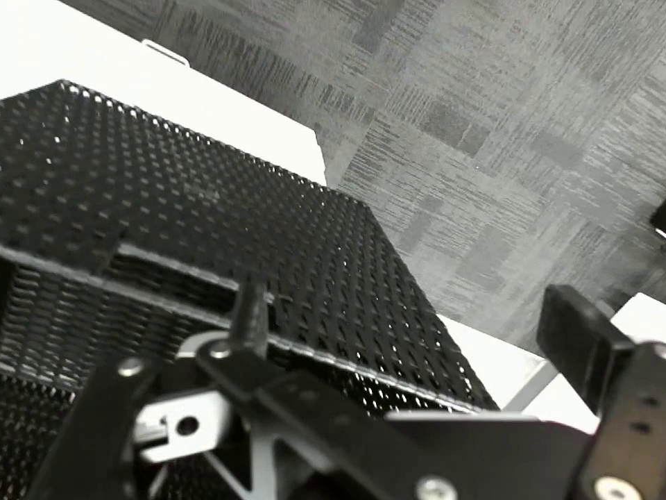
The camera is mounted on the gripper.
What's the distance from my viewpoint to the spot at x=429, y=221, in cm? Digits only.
160.7
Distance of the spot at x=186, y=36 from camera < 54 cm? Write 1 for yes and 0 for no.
0
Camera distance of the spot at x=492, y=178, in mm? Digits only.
1560
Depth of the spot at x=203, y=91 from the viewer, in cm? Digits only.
109.5
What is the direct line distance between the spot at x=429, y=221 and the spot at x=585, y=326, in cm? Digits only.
149.1
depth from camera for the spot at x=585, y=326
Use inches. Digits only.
5.5
